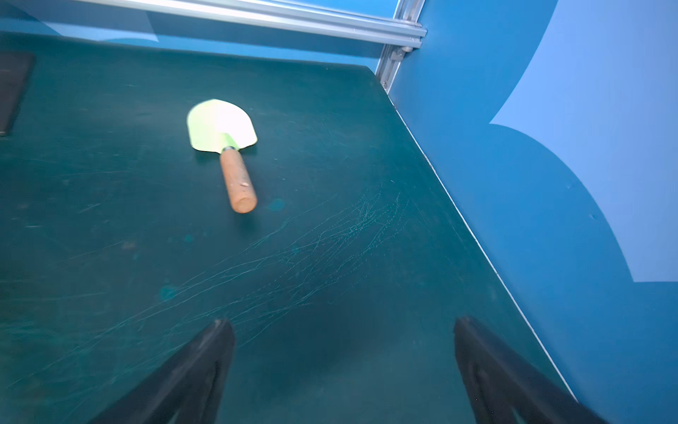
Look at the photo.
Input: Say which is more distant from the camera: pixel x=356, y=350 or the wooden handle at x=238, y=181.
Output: The farther one is the wooden handle at x=238, y=181.
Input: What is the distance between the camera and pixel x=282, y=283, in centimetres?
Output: Roughly 23.0 cm from the viewpoint.
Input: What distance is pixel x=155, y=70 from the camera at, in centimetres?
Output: The camera is 36.7 cm from pixel x=155, y=70.
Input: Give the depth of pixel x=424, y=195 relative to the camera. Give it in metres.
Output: About 0.351 m from the camera.
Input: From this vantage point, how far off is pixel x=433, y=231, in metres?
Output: The depth is 0.317 m.
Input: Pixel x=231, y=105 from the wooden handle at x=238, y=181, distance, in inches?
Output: Estimated: 6.4 in.
